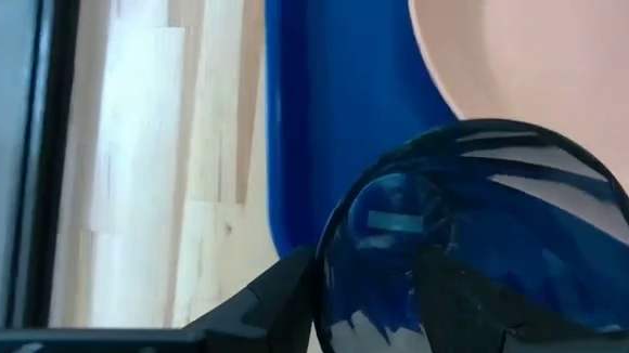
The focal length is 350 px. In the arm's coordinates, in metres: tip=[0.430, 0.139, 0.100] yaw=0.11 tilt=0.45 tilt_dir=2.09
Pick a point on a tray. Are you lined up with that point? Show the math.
Tray: pixel (354, 101)
Spot straight below the gripper: (368, 258)
Gap right in the image ~ -0.018 m
Gap up in the image ~ 0.082 m
Image right, in the arm's axes = (cos(yaw), sin(yaw)) = (cos(0.11), sin(0.11)) = (0.994, 0.110)
Image up, in the arm's axes = (-sin(yaw), cos(yaw)) = (-0.110, 0.994)
Move = gap right * image right + gap up * image up = -0.018 * (0.994, 0.110) + 0.082 * (-0.110, 0.994) = (-0.027, 0.080) m
Goal = tip + move = (0.430, 0.139) + (-0.027, 0.080) = (0.403, 0.219) m
Distance to move = sqrt((-0.027)**2 + 0.080**2) = 0.084 m
Lined up (within 0.02 m)? 0.084 >= 0.02, so no
